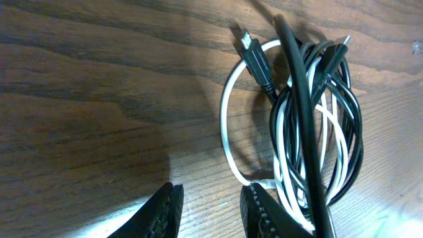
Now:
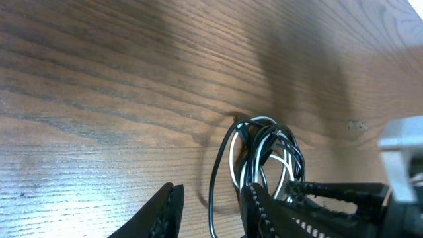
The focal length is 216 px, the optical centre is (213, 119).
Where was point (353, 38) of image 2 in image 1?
out of view
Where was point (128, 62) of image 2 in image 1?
out of view
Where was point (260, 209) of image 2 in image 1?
on the gripper
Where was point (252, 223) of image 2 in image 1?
on the gripper
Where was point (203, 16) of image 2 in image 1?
out of view
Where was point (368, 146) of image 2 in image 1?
out of view
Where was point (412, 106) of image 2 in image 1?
out of view
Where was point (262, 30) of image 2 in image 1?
out of view
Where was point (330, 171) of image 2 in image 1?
[387, 124]
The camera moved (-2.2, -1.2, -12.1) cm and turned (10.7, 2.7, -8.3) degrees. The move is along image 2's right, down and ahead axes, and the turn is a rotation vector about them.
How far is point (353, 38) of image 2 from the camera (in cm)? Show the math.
Same point in image 1: out of view, so can't triangulate
Depth ≈ 36.2 cm
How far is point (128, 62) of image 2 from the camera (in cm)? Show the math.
Same point in image 1: out of view, so can't triangulate
Depth ≈ 16.5 cm
